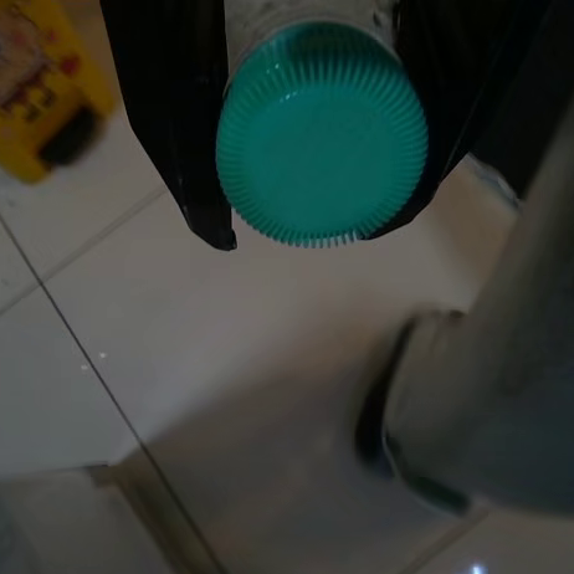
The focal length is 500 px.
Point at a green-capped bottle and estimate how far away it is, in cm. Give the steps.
Position in the image: (323, 131)
Endpoints: (218, 133), (428, 133)
Size in the image = 428 - 218 = 210 px
Physical size: about 2.8 cm
Depth = focal length * physical size / size in the image = 500 * 2.8 / 210 = 6.7 cm
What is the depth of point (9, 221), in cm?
66.0
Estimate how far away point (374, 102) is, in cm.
6.3
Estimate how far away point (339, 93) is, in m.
0.062
